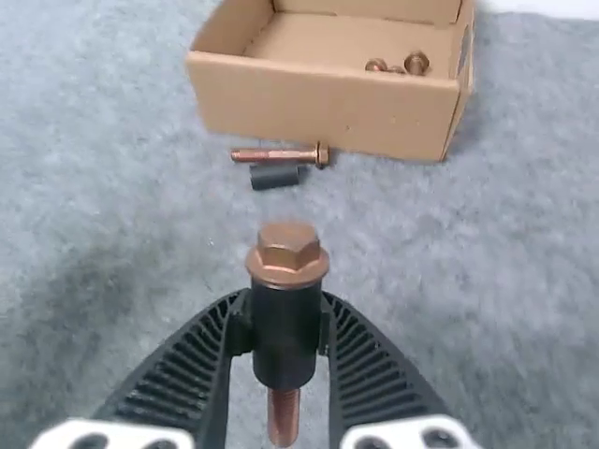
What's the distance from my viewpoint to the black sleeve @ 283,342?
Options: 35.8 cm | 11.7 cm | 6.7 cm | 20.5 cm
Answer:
11.7 cm
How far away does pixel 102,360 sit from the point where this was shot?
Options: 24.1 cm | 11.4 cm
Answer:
24.1 cm
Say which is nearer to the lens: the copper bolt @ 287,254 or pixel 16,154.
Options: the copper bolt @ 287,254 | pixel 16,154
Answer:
the copper bolt @ 287,254
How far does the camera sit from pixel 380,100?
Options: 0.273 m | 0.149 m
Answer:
0.273 m
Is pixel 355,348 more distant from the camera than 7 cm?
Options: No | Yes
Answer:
Yes
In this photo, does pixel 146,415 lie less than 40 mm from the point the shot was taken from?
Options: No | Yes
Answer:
No
